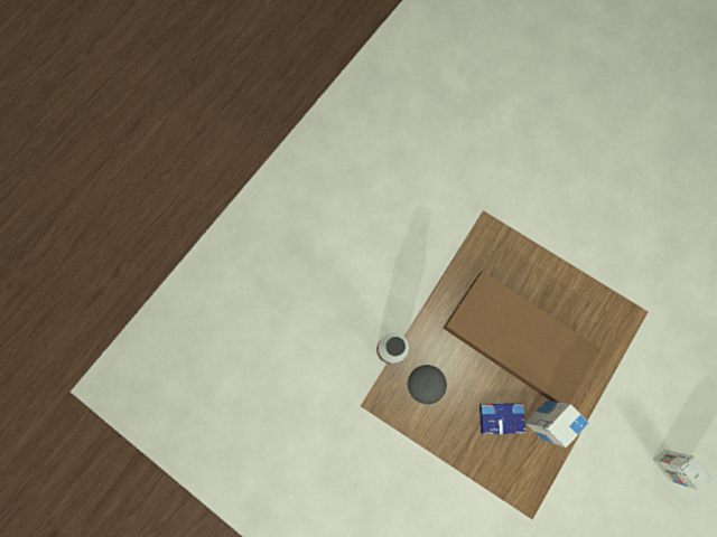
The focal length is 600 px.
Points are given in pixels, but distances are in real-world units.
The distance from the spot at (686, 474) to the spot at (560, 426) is 22.3 cm.
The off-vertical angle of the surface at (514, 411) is 90 degrees.
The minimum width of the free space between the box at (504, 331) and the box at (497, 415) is 3.2 cm.
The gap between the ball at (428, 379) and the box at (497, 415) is 6.9 cm.
